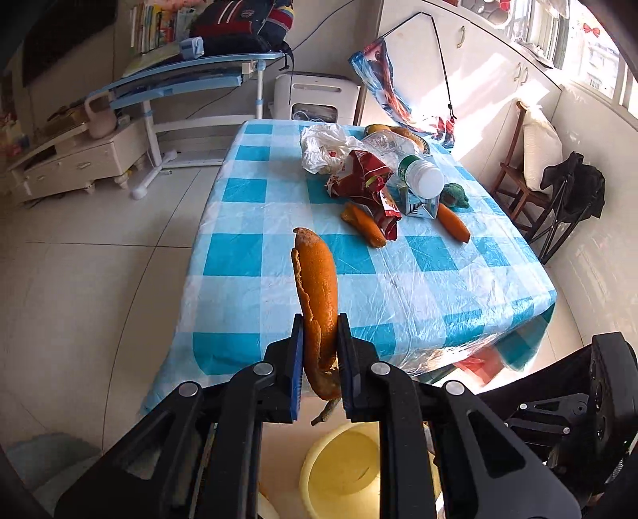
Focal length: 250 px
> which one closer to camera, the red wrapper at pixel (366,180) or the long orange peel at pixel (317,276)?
long orange peel
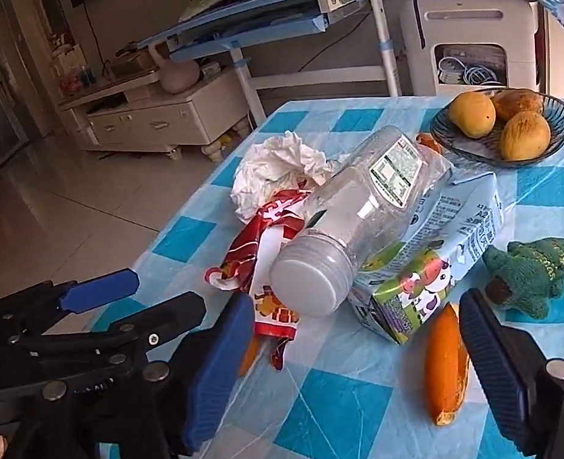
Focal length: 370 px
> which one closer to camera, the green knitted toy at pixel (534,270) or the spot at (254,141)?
green knitted toy at pixel (534,270)
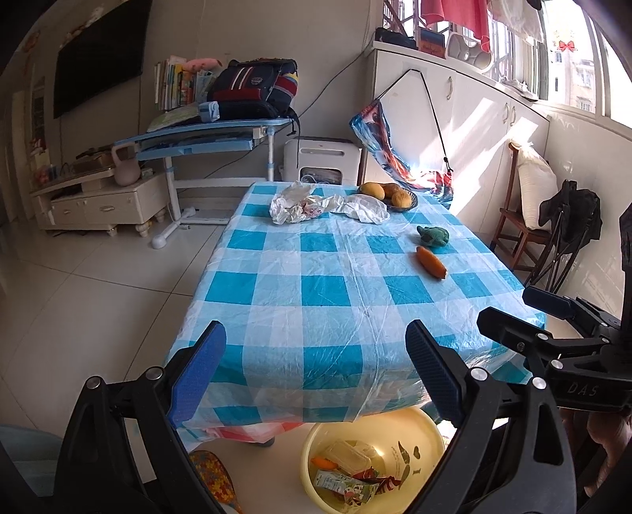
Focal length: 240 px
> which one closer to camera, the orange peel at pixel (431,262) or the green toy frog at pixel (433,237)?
orange peel
